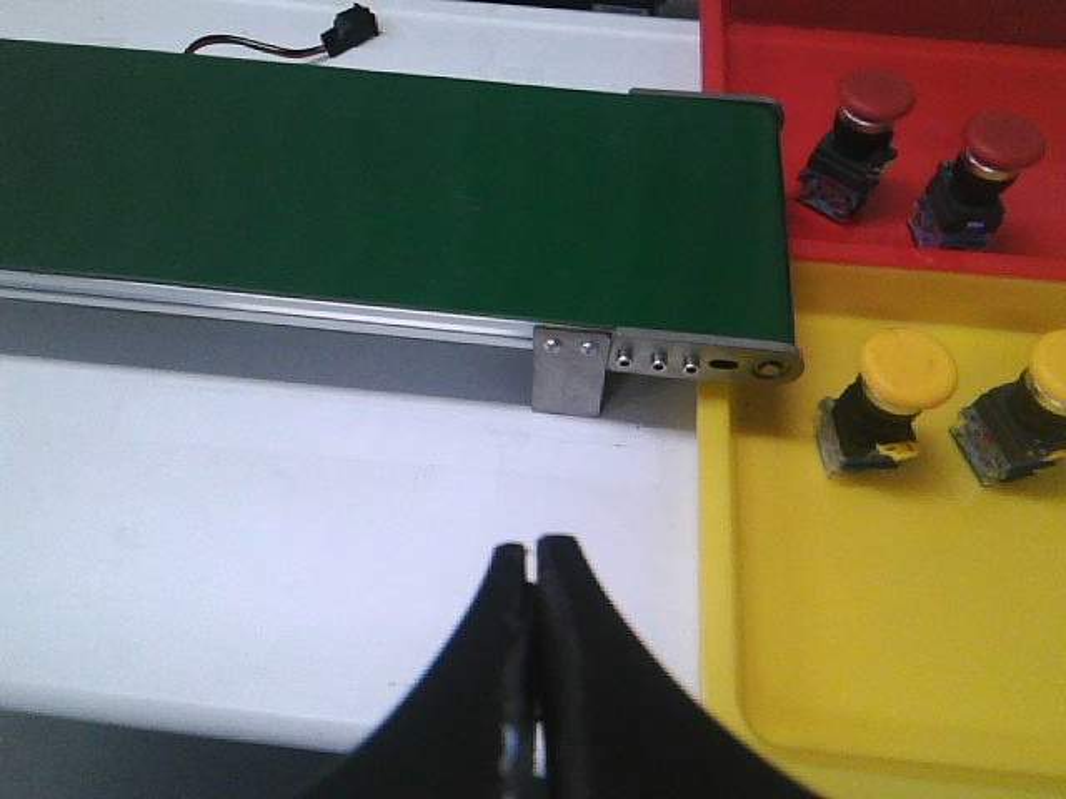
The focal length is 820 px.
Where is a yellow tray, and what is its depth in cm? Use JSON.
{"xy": [886, 606], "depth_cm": 34.7}
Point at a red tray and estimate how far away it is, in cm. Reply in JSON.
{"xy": [971, 57], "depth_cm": 54.2}
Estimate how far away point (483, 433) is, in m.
0.394
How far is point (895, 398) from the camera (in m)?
0.320
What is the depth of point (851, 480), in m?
0.378
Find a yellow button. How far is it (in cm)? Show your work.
Pixel: (908, 370)
Endpoints: (860, 371), (956, 371)
Span in the image = 956 - 860 = 96 px
Real span ≈ 3.6 cm
Depth = focal length · real span / span in the image = 820 · 3.6 / 96 = 30.8 cm
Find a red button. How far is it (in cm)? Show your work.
Pixel: (878, 95)
Endpoints: (838, 94), (915, 94)
Span in the image = 915 - 838 = 77 px
Real span ≈ 3.6 cm
Depth = focal length · real span / span in the image = 820 · 3.6 / 77 = 38.3 cm
